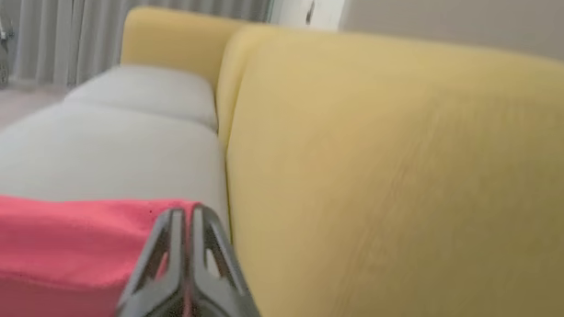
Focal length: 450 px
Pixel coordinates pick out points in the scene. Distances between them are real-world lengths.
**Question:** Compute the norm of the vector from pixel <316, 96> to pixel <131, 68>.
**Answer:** 1975 mm

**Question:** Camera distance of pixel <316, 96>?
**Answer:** 530 mm

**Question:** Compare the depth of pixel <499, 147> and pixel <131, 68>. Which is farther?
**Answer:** Pixel <131, 68>

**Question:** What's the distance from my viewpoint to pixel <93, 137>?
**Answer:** 968 mm

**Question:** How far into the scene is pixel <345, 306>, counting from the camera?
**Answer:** 357 mm

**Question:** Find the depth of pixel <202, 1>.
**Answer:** 3316 mm

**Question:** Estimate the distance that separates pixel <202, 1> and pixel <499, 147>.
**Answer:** 3269 mm

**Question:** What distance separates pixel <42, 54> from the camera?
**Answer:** 3211 mm

